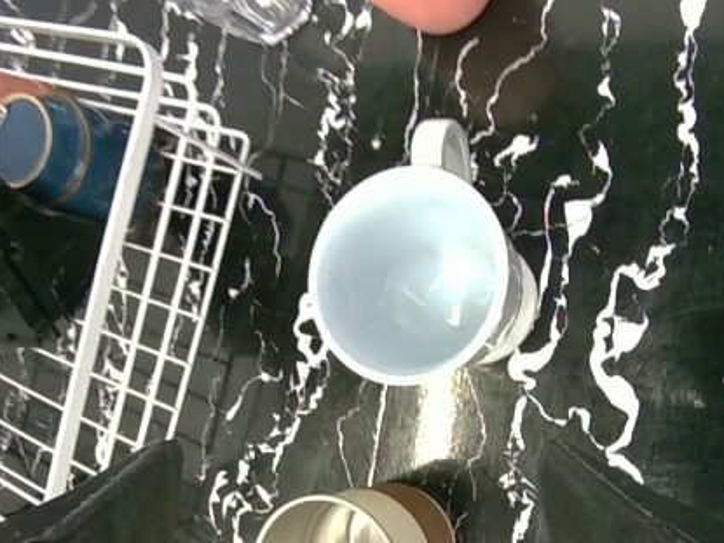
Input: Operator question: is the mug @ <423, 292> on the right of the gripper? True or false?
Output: True
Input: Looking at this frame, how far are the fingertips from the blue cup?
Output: About 29.7 cm
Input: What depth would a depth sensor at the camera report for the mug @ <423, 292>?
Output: About 33.6 cm
